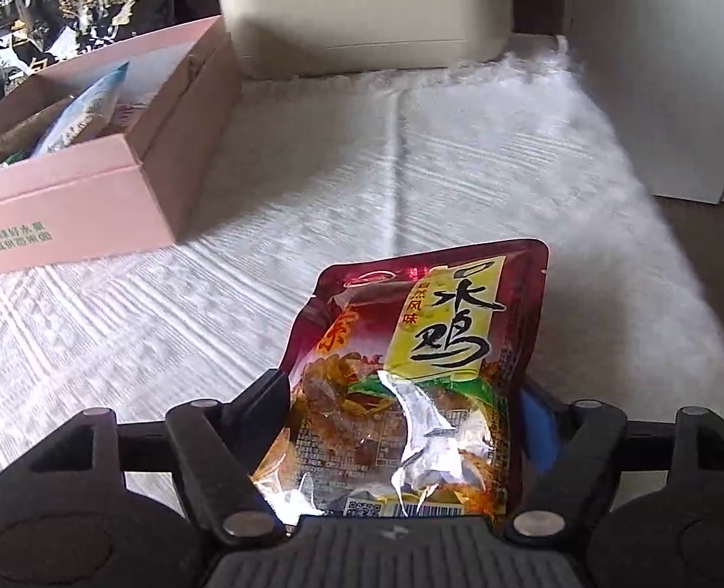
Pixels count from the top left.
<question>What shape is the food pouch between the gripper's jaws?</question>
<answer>It is roughly rectangular.</answer>
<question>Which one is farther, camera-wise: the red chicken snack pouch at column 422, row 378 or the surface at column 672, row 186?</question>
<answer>surface at column 672, row 186</answer>
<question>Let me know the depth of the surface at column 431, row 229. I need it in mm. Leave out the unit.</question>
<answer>226</answer>
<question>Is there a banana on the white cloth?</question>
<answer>No, there is no banana on the white cloth.</answer>
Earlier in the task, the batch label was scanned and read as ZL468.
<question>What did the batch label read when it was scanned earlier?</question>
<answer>The batch label read ZL468.</answer>
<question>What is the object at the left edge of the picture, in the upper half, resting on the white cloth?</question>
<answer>It is an open pink box with some packets inside.</answer>
